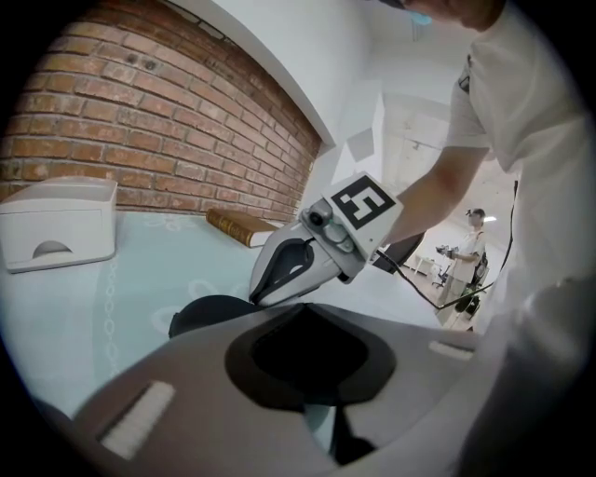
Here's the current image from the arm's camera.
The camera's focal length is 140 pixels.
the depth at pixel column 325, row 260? 15.2 cm
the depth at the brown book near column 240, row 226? 35.8 cm
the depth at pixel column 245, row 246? 35.1 cm
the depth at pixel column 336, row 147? 91.1 cm
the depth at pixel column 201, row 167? 43.4 cm
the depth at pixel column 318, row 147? 96.5 cm
